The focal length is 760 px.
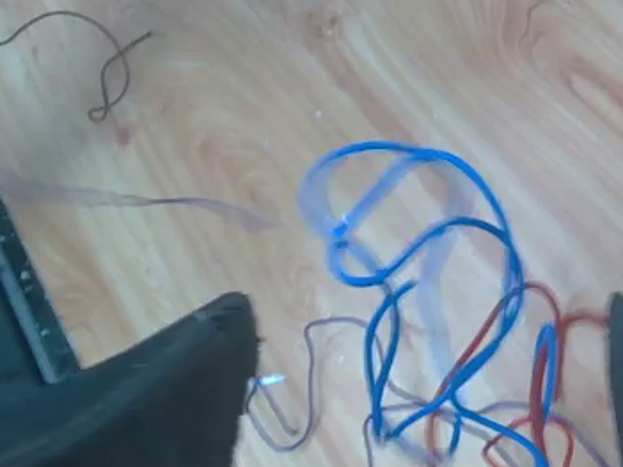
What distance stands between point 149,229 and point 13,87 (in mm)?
201

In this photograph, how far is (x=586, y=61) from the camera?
374 millimetres

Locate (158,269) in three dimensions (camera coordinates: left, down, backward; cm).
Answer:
(9.5, 2.3, -52.1)

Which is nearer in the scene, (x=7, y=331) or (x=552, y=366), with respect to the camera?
(x=552, y=366)

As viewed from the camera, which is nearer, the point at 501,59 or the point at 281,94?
the point at 501,59

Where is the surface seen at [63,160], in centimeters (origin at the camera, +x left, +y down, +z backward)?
(17.6, -5.3, -59.4)

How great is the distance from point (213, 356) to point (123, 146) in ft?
1.483

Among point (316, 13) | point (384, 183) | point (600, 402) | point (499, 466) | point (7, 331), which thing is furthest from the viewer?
point (7, 331)

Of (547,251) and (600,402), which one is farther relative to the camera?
(547,251)

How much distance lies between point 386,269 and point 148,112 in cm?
22.3

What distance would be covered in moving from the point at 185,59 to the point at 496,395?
31.3cm

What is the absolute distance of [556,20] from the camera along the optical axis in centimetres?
38.7

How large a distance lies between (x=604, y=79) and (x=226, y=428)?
0.304 m

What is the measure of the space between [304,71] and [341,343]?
0.557 feet

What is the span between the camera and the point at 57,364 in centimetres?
56.2

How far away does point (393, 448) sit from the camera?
0.403 meters

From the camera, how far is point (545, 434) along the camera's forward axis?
356 mm

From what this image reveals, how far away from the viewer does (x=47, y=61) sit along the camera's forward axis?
0.625 meters

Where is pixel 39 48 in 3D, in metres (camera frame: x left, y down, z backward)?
(0.205, -0.143, -0.633)

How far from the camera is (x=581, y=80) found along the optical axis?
374 mm

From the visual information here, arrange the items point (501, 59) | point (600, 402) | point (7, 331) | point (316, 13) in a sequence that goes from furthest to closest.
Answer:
point (7, 331) → point (316, 13) → point (501, 59) → point (600, 402)

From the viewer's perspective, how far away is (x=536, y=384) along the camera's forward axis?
363 mm

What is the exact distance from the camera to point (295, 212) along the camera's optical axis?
46.5 centimetres
